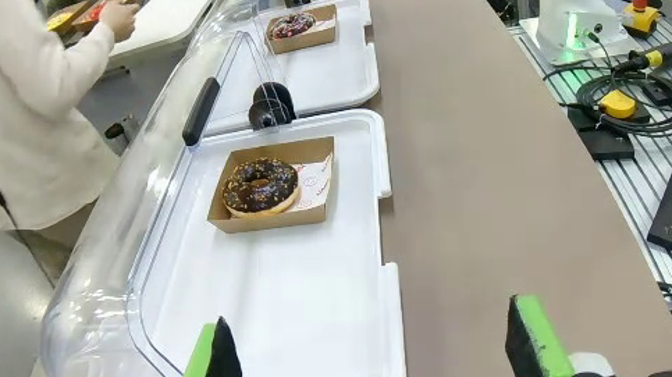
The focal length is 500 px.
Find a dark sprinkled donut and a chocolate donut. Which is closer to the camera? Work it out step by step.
Dark sprinkled donut: pixel (292, 25), depth ≈ 93.9 cm
Chocolate donut: pixel (262, 187), depth ≈ 58.8 cm
Depths: 58.8 < 93.9
Closer: chocolate donut
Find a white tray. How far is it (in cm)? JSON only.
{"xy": [305, 297], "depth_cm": 48.3}
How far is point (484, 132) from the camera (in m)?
0.62
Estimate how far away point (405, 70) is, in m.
0.79
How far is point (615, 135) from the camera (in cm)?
74.4
